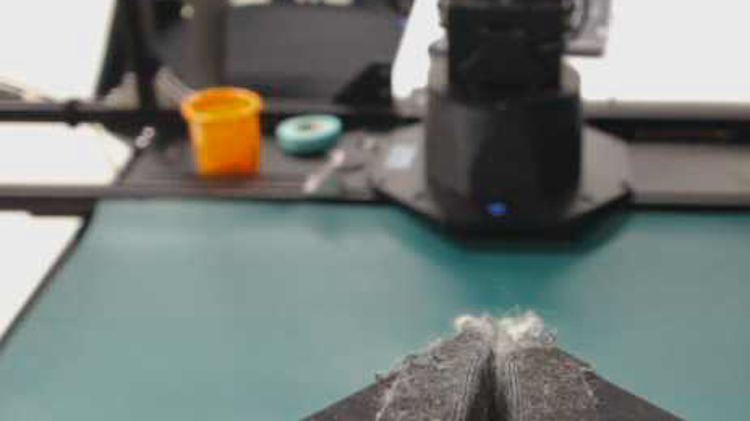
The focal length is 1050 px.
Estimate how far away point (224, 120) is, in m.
0.871
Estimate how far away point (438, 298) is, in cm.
73.2
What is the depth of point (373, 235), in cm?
81.1
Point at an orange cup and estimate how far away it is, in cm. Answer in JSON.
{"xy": [221, 114], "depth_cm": 88.0}
